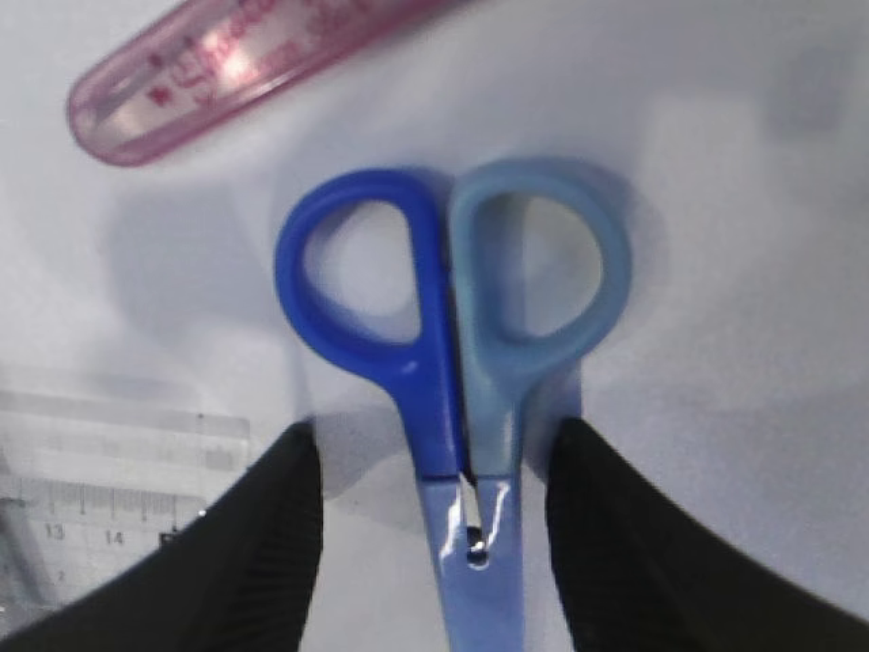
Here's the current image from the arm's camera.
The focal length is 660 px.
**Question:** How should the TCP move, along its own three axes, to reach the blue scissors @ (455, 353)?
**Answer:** right 4 millimeters, up 20 millimeters, back 5 millimeters

